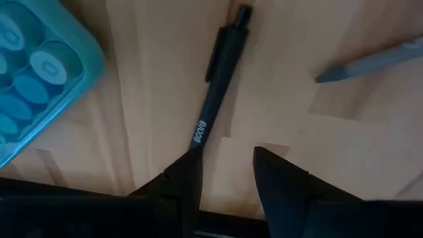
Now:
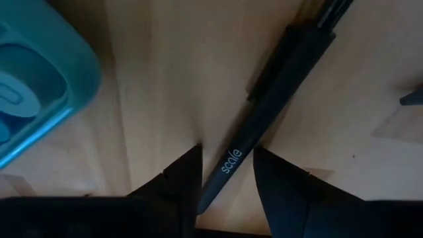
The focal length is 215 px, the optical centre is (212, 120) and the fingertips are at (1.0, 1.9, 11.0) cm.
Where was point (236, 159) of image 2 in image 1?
[203, 129]
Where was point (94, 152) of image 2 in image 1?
[103, 129]
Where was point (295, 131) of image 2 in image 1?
[248, 107]
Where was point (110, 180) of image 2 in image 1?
[114, 159]
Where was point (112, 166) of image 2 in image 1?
[116, 143]
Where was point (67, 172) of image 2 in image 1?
[83, 149]
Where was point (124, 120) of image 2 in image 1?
[123, 100]
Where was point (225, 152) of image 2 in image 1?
[198, 126]
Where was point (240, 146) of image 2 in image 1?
[205, 118]
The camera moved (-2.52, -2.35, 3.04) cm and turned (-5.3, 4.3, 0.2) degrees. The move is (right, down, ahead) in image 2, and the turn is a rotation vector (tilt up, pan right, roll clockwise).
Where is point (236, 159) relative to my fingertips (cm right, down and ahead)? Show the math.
In image 1: (203, 129)
Lens distortion: small
Corrected for the turn = (203, 129) rotated by (5.3, -4.3, -0.2) degrees = (187, 109)
Disparity in y = 109 − 159 = -50 px
Pixels from centre = 109 − 120 = -11 px
Depth = (focal length × move down − pixels from centre × move ahead) / disparity = (215 × (-2.35) − (-11) × 3.04) / (-50) = (-505.25 − (-33.44)) / (-50) = -471.81 / (-50) = 9.4 cm
Right of the camera = (x − centre x) × depth / focal length = (236 − 212) × 9.4 / 215 = 1.0 cm
Down from the camera = (y − centre y) × depth / focal length = (159 − 120) × 9.4 / 215 = 1.7 cm
From the fingertips = (right, down, depth) − fingertips = (1.0, 1.7, 9.4) − (1.0, 1.9, 11.0) = (0.0, -0.2, -1.6) cm
Between the fingers? yes
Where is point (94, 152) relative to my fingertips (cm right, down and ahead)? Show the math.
In image 1: (103, 129)
Lens distortion: small
Corrected for the turn = (103, 129) rotated by (5.3, -4.3, -0.2) degrees = (82, 109)
Disparity in y = 109 − 152 = -43 px
Pixels from centre = 109 − 120 = -11 px
Depth = (focal length × move down − pixels from centre × move ahead) / disparity = (215 × (-2.35) − (-11) × 3.04) / (-43) = (-505.25 − (-33.44)) / (-43) = -471.81 / (-43) = 11.0 cm
Right of the camera = (x − centre x) × depth / focal length = (94 − 212) × 11.0 / 215 = -6.0 cm
Down from the camera = (y − centre y) × depth / focal length = (152 − 120) × 11.0 / 215 = 1.6 cm
From the fingertips = (right, down, depth) − fingertips = (-6.0, 1.6, 11.0) − (1.0, 1.9, 11.0) = (-7.0, -0.3, 0.0) cm
Between the fingers? no
